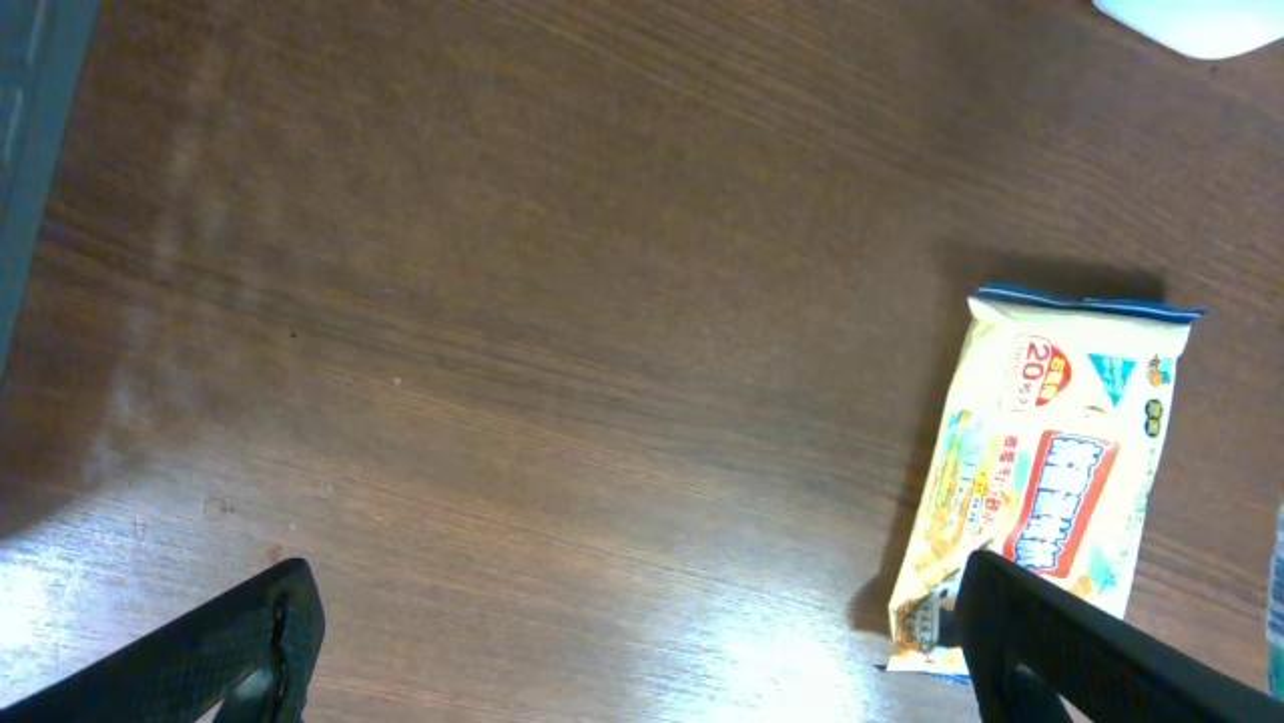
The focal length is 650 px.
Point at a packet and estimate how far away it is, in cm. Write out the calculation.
Position in the image: (1058, 402)
Endpoints: (933, 460), (1142, 515)
Apparent span = √((1142 − 933)² + (515 − 460)²) = 216 px
Physical span ≈ 11.9 cm
Depth = focal length × physical span / apparent span = 650 × 11.9 / 216 = 35.8 cm
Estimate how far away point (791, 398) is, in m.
0.345
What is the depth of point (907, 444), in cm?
35.9
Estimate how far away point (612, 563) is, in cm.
34.7
